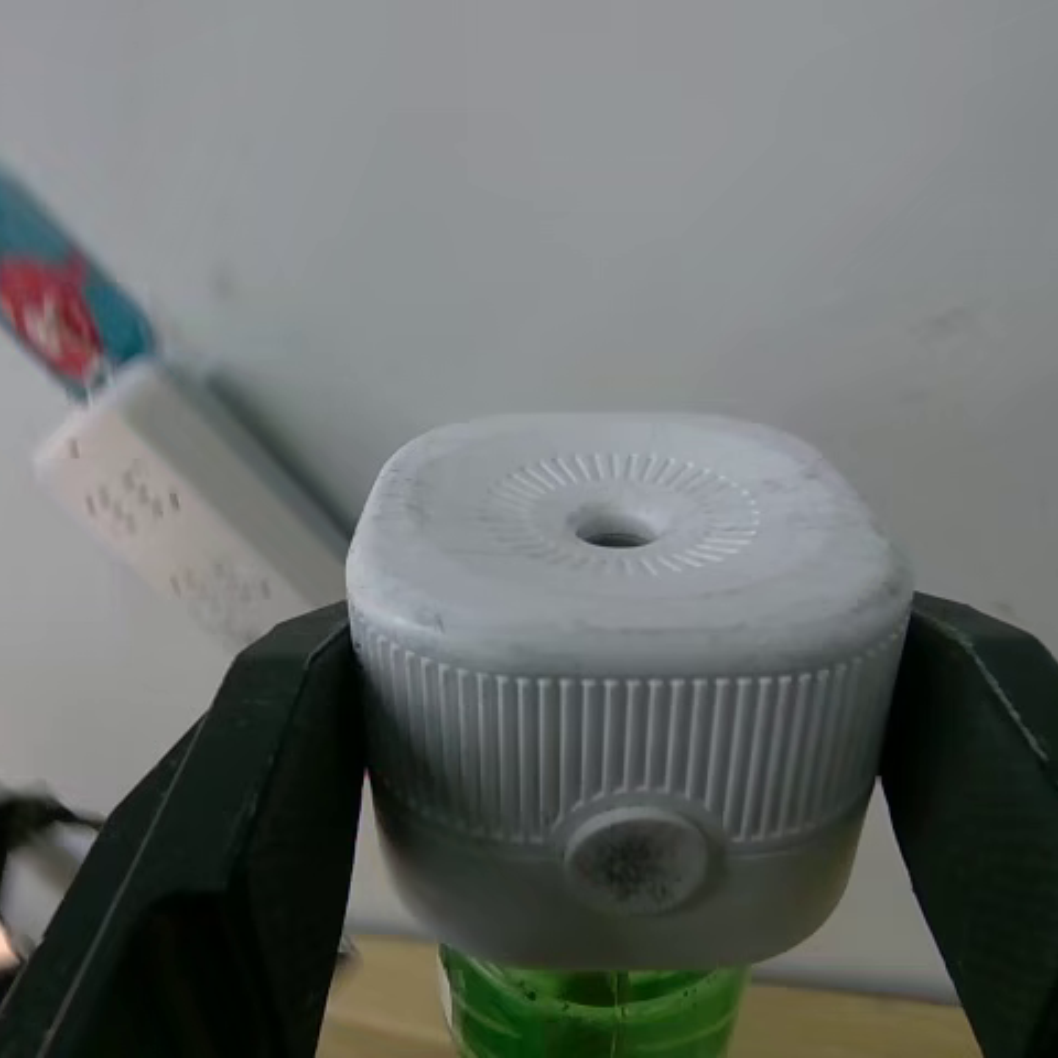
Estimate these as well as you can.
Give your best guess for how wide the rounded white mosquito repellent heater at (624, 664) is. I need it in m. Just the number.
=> 0.048
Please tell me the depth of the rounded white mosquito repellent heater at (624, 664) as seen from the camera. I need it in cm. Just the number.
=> 6.9
